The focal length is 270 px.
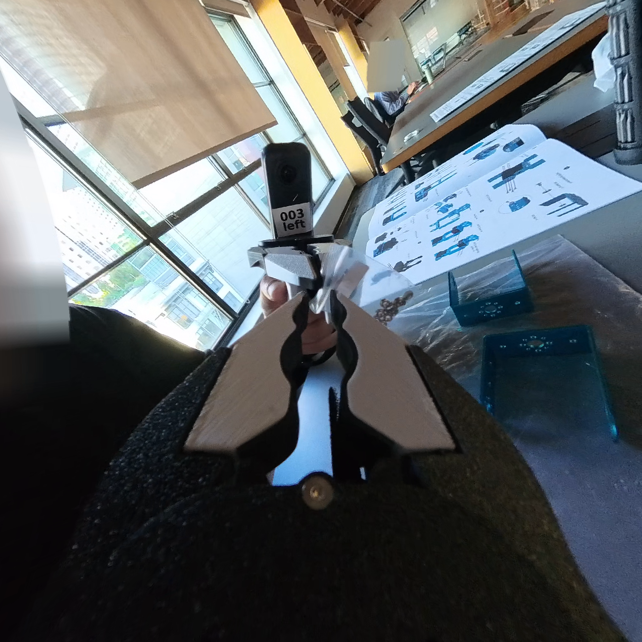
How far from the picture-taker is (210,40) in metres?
2.647

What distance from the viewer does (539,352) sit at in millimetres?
184

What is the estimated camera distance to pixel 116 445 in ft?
0.878

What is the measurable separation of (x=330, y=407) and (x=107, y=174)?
2236mm

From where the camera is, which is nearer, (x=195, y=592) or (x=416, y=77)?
(x=195, y=592)

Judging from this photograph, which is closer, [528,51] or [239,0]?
[528,51]

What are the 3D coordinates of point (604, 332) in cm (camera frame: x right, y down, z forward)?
(18.1, 0.7, 17.2)

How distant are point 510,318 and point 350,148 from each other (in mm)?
4961

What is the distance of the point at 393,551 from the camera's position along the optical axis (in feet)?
0.144

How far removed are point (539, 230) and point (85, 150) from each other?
2.377m

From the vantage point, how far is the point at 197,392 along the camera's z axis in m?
0.077

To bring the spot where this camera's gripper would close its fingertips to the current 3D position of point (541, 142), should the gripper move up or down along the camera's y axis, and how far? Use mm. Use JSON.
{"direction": "up", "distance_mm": 235}

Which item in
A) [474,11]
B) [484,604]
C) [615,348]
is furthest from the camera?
[474,11]

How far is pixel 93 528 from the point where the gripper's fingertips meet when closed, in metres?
0.123

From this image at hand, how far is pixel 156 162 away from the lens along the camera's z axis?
179.3 cm

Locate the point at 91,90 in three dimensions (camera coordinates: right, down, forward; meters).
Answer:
(-1.356, -1.360, 1.588)

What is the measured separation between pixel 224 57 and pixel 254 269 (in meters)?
2.235

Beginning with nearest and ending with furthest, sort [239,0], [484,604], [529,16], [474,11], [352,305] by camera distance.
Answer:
[484,604] → [352,305] → [529,16] → [239,0] → [474,11]

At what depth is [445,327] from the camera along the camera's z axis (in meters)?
0.257

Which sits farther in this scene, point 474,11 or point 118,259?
point 474,11

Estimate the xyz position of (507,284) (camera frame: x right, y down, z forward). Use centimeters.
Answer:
(17.1, -3.4, 24.8)

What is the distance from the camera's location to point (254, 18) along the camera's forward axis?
355.2 centimetres

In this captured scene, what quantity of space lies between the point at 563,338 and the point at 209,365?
0.207m

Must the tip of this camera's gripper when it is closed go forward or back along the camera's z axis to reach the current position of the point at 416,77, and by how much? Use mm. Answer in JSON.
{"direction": "forward", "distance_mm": 4723}

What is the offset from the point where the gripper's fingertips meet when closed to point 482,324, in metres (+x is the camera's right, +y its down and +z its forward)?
(0.141, 0.018, 0.081)

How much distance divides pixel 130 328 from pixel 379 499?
1.314 ft

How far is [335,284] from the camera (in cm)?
12.9
